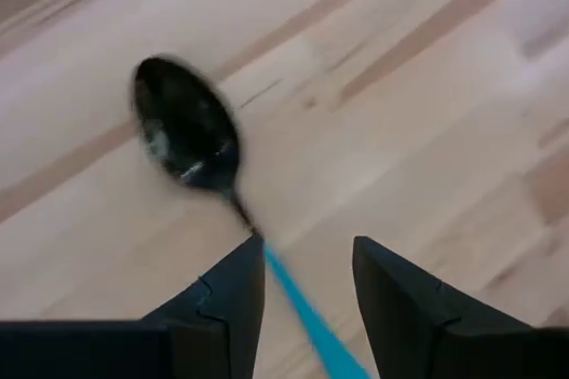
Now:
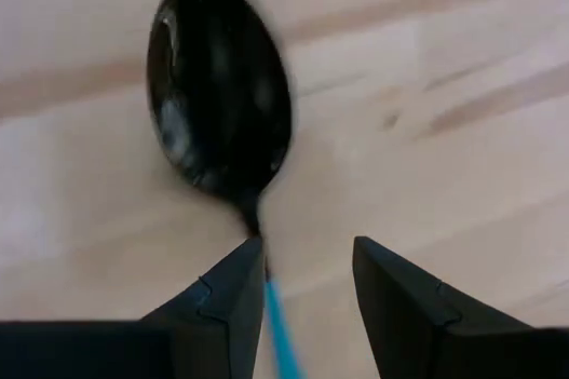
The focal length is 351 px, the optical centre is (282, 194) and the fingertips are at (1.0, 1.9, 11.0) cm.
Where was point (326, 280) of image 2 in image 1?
[309, 228]
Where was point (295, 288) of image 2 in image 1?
[286, 241]
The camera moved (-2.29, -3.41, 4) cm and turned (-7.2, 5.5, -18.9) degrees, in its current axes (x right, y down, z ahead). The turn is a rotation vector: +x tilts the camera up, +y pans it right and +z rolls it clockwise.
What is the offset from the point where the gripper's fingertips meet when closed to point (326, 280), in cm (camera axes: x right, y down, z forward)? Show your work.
Match in image 1: (309, 228)
Lens distortion: small
With the camera's turn undone = (309, 228) rotated by (7.2, -5.5, 18.9) degrees = (271, 186)
Parallax in y = 186 − 280 = -94 px
Pixels from centre = 186 − 194 = -8 px
Depth = (focal length × move down − pixels from centre × move ahead) ÷ parallax = (351 × (-3.41) − (-8) × 4) ÷ (-94) = (-1196.91 − (-32)) ÷ (-94) = -1164.91 ÷ (-94) = 12.4 cm
Right of the camera = (x − centre x) × depth ÷ focal length = (326 − 282) × 12.4 ÷ 351 = 1.6 cm
Down from the camera = (y − centre y) × depth ÷ focal length = (280 − 194) × 12.4 ÷ 351 = 3.0 cm
From the fingertips = (right, down, depth) − fingertips = (1.6, 3.0, 12.4) − (1.0, 1.9, 11.0) = (0.6, 1.1, 1.4) cm
Between the fingers? maybe
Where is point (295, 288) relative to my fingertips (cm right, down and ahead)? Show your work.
Match in image 1: (286, 241)
Lens distortion: small
With the camera's turn undone = (286, 241) rotated by (7.2, -5.5, 18.9) degrees = (245, 191)
Parallax in y = 191 − 288 = -97 px
Pixels from centre = 191 − 194 = -3 px
Depth = (focal length × move down − pixels from centre × move ahead) ÷ parallax = (351 × (-3.41) − (-3) × 4) ÷ (-97) = (-1196.91 − (-12)) ÷ (-97) = -1184.91 ÷ (-97) = 12.2 cm
Right of the camera = (x − centre x) × depth ÷ focal length = (295 − 282) × 12.2 ÷ 351 = 0.5 cm
Down from the camera = (y − centre y) × depth ÷ focal length = (288 − 194) × 12.2 ÷ 351 = 3.3 cm
From the fingertips = (right, down, depth) − fingertips = (0.5, 3.3, 12.2) − (1.0, 1.9, 11.0) = (-0.5, 1.4, 1.2) cm
Between the fingers? maybe
